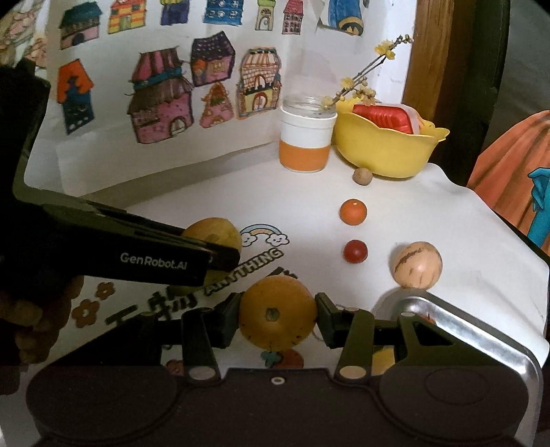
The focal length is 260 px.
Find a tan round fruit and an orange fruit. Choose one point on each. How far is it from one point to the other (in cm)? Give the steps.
Tan round fruit: at (277, 311), depth ≈ 12.7 cm
Orange fruit: at (352, 210), depth ≈ 28.8 cm
Gap in the image plane ≈ 11.0 cm
Depth gap = 28.8 − 12.7 = 16.1 cm
Total distance = √(gap in the image plane² + depth gap²) = √(11.0² + 16.1²) = 19.5 cm
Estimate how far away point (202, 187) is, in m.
0.334
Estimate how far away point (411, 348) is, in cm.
6.4
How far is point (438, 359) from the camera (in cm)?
5.6
